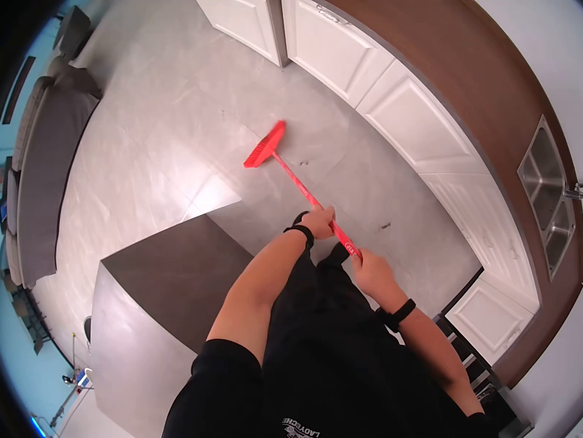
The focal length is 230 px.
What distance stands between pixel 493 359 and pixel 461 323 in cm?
44.4

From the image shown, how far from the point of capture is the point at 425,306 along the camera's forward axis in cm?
142.4

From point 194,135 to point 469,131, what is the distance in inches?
57.94

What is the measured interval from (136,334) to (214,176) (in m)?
1.050

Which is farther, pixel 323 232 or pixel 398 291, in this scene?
pixel 323 232

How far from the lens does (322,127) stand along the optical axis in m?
1.261

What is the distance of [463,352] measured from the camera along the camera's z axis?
35.96 inches

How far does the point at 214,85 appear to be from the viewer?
125.8 cm

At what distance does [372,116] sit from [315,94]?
1.261 ft

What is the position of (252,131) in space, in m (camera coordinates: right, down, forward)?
(-0.244, -0.528, 1.281)

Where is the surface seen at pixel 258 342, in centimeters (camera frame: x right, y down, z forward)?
(-4.8, 16.2, 26.4)

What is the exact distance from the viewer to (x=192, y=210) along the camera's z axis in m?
1.405

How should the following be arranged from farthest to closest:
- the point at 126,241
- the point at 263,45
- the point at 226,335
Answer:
the point at 126,241 > the point at 263,45 > the point at 226,335

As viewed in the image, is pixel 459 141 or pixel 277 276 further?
pixel 459 141

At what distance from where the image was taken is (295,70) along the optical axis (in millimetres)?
1173

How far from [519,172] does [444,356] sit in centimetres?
71.5

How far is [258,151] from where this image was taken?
1.257 metres

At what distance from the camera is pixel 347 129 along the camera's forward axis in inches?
48.62

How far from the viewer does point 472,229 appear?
1.011m

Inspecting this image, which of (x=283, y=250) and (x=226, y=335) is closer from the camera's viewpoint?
(x=226, y=335)

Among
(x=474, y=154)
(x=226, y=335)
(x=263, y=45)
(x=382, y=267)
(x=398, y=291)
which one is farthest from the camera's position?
(x=263, y=45)

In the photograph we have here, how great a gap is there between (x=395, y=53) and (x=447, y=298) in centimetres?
179.1

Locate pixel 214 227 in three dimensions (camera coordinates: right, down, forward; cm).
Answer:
(-46.6, 4.7, 129.6)
